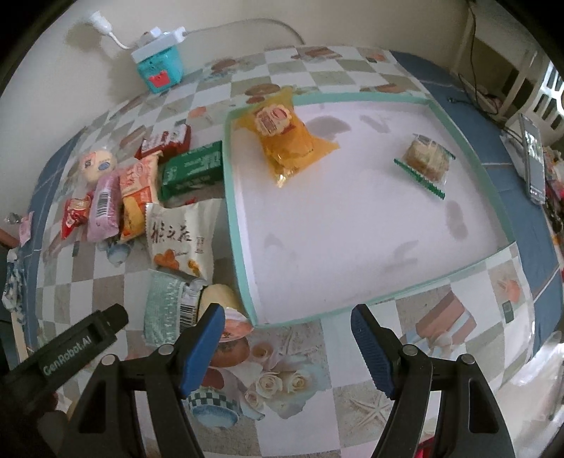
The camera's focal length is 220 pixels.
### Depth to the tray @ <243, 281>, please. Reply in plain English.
The tray @ <243, 281> sits 152 millimetres from the camera.

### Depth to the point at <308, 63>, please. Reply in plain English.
The point at <308, 63> sits 292 millimetres from the camera.

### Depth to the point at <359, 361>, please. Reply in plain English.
The point at <359, 361> sits 150 millimetres from the camera.

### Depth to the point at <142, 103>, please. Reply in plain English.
The point at <142, 103> sits 308 millimetres from the camera.

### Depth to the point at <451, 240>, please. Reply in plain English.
The point at <451, 240> sits 174 millimetres from the camera.

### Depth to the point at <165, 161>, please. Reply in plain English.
The point at <165, 161> sits 233 millimetres from the camera.

